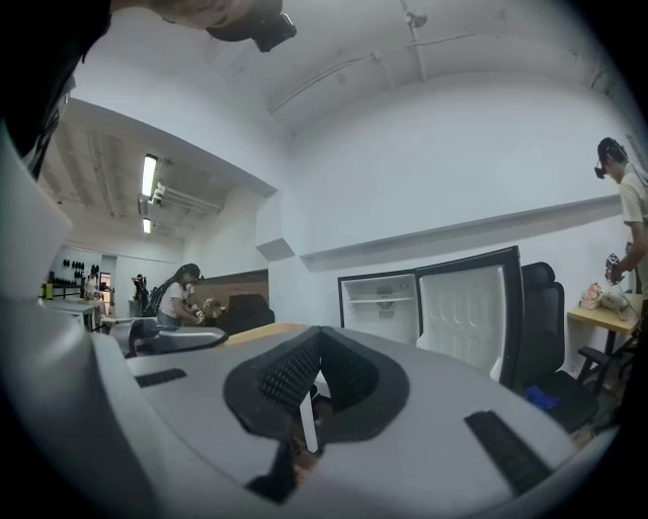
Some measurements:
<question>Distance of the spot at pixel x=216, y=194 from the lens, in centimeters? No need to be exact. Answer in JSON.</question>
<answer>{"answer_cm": 274}</answer>
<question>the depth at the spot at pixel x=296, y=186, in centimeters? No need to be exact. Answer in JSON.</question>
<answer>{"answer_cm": 150}</answer>
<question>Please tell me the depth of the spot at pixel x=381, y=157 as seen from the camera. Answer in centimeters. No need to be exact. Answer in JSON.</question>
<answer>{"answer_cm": 105}</answer>
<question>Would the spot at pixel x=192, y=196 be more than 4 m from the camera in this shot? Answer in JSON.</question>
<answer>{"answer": false}</answer>
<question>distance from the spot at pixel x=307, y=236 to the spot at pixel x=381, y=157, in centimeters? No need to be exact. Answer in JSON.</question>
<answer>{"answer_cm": 91}</answer>
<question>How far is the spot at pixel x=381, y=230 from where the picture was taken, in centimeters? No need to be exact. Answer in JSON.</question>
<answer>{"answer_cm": 102}</answer>
